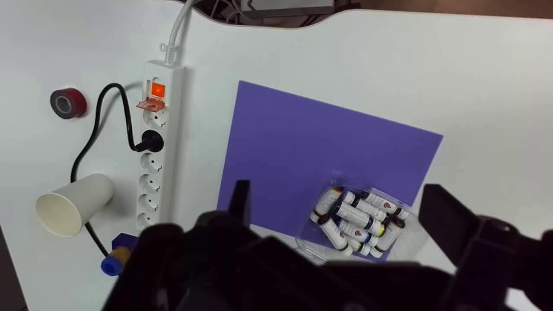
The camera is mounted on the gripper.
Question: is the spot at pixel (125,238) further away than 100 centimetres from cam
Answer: no

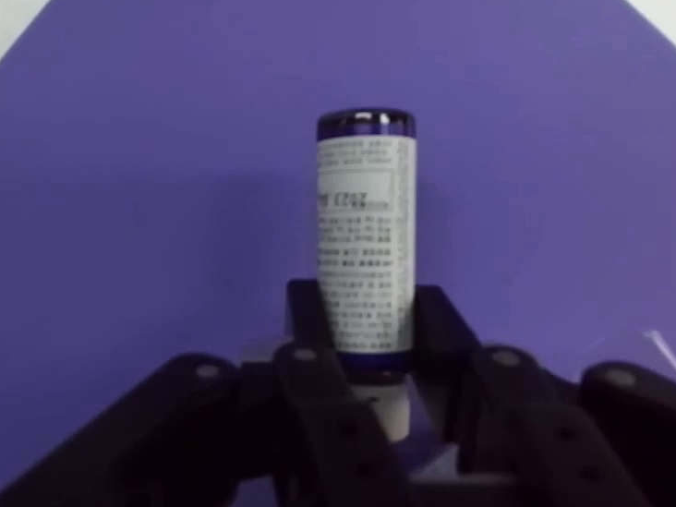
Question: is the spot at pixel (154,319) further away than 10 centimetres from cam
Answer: yes

